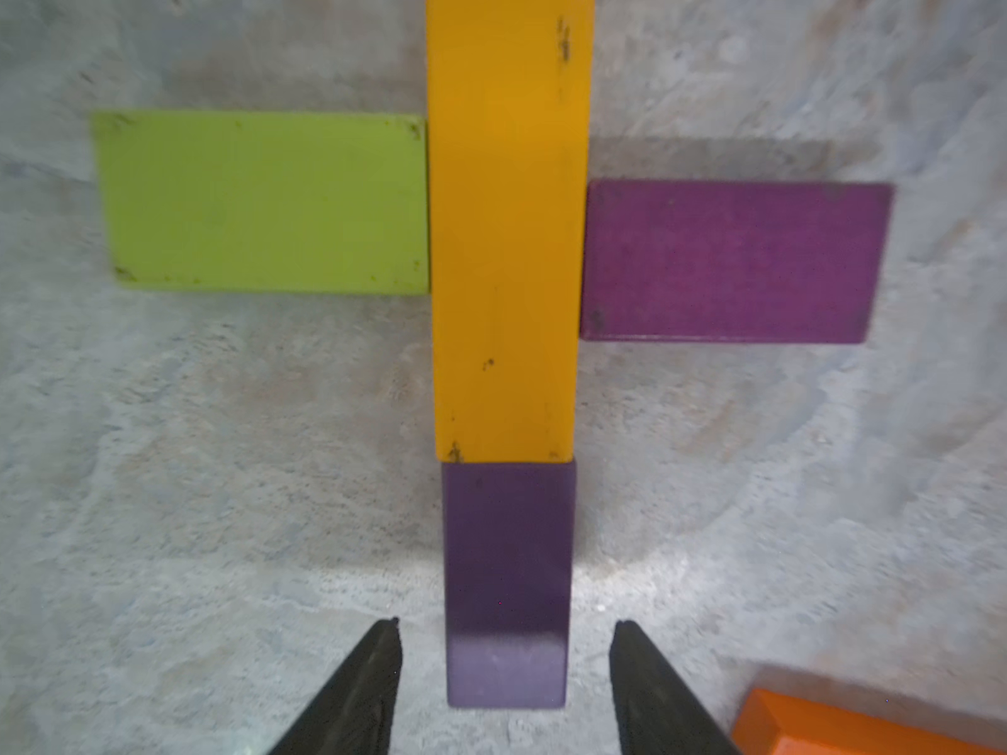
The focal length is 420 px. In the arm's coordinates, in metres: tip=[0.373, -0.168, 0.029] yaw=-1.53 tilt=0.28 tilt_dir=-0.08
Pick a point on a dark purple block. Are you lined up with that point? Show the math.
Dark purple block: pixel (508, 556)
Spot straight below the gripper: (507, 631)
Offset right in the picture ≈ 0.001 m
Offset up in the picture ≈ 0.018 m
Picture right, in the arm's axes = (cos(yaw), sin(yaw)) = (cos(-1.53), sin(-1.53)) = (0.041, -0.999)
Picture up, in the arm's axes = (-sin(yaw), cos(yaw)) = (0.999, 0.041)
Move = offset right × picture right + offset up × picture up = 0.001 × (0.041, -0.999) + 0.018 × (0.999, 0.041) = (0.018, 0.000) m
New position = tip + move = (0.373, -0.168) + (0.018, 0.000) = (0.391, -0.168) m
Length of the move = √(0.018² + 0.000²) = 0.018 m
Lined up (within 0.02 m)? 0.018 < 0.02, so yes
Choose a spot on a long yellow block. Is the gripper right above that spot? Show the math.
Long yellow block: pixel (505, 229)
Spot straight below the gripper: (507, 631)
Offset right in the picture ≈ 0.000 m
Offset up in the picture ≈ 0.081 m
Picture right, in the arm's axes = (cos(yaw), sin(yaw)) = (cos(-1.53), sin(-1.53)) = (0.041, -0.999)
Picture up, in the arm's axes = (-sin(yaw), cos(yaw)) = (0.999, 0.041)
Move = offset right × picture right + offset up × picture up = 0.000 × (0.041, -0.999) + 0.081 × (0.999, 0.041) = (0.081, 0.003) m
New position = tip + move = (0.373, -0.168) + (0.081, 0.003) = (0.454, -0.165) m
Length of the move = √(0.081² + 0.003²) = 0.081 m
Lined up (within 0.02 m)? 0.081 ≥ 0.02, so no
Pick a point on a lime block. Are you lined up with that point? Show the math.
Lime block: pixel (266, 202)
Spot straight below the gripper: (507, 631)
Offset right in the picture ≈ -0.044 m
Offset up in the picture ≈ 0.086 m
Picture right, in the arm's axes = (cos(yaw), sin(yaw)) = (cos(-1.53), sin(-1.53)) = (0.041, -0.999)
Picture up, in the arm's axes = (-sin(yaw), cos(yaw)) = (0.999, 0.041)
Move = offset right × picture right + offset up × picture up = -0.044 × (0.041, -0.999) + 0.086 × (0.999, 0.041) = (0.084, 0.047) m
New position = tip + move = (0.373, -0.168) + (0.084, 0.047) = (0.457, -0.121) m
Length of the move = √(0.084² + 0.047²) = 0.096 m
Lined up (within 0.02 m)? 0.096 ≥ 0.02, so no
